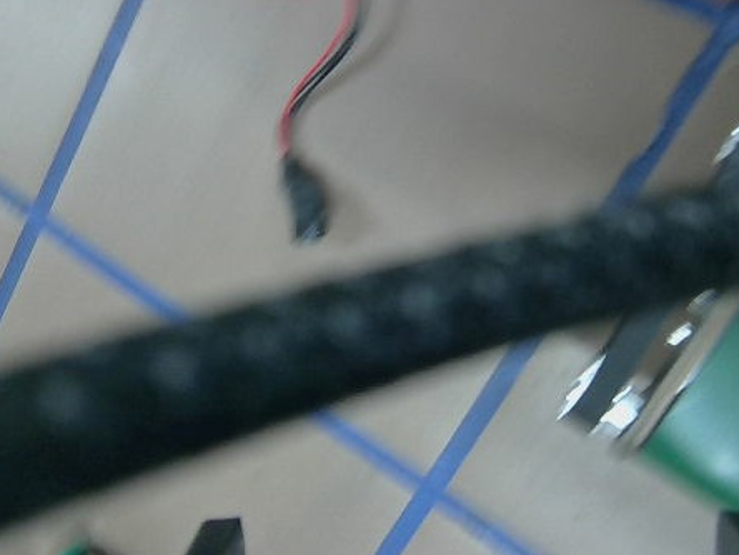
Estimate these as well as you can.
Can you estimate how far pixel (634, 169) is from pixel (44, 472), in millimeters?
=> About 237 mm, straight-line.
How far off is pixel (44, 472) from whoever took this picture, in millimeters?
=> The camera is 172 mm from pixel (44, 472).
Pixel (486, 259) from pixel (398, 214), distance, in millimeters?
=> The distance is about 116 mm.
